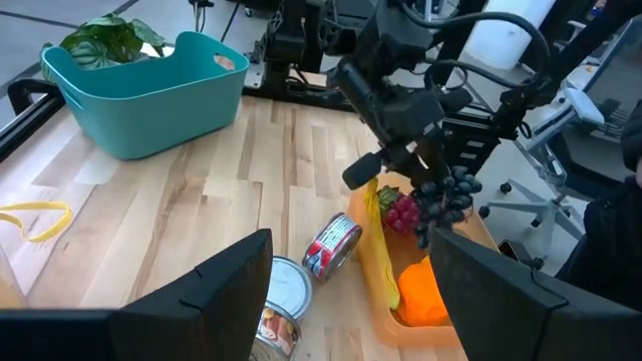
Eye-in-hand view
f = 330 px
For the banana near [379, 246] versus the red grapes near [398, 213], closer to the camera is the banana.
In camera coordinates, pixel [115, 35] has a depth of 57.1 cm.
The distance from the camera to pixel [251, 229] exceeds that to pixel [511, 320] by 39.4 cm.
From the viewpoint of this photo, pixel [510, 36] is 392.5 cm away.
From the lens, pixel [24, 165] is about 45.3 cm away.
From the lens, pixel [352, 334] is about 38.1 cm away.
